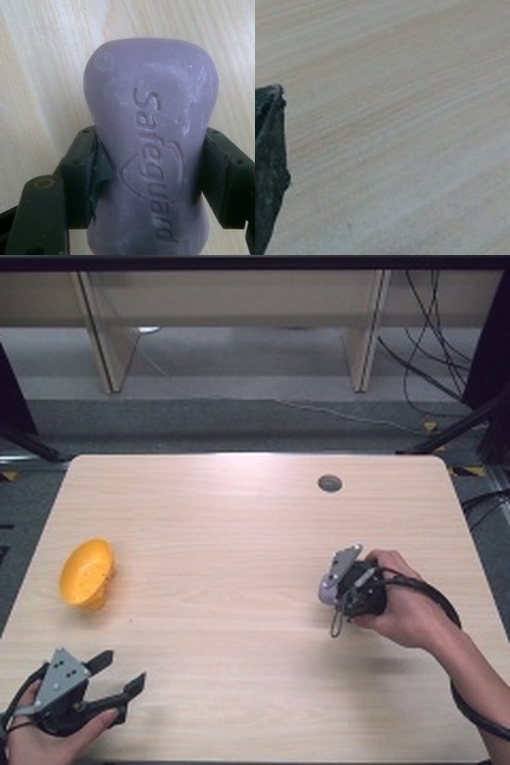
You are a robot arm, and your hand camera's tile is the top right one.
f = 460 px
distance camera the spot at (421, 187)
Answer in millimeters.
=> 158 mm
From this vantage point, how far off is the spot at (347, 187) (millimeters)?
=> 155 mm
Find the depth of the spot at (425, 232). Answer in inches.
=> 5.8 in
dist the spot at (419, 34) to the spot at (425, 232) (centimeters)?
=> 9.7 cm
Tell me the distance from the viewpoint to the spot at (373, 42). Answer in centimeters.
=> 20.0 cm
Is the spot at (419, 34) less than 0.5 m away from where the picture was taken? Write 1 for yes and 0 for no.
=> 1
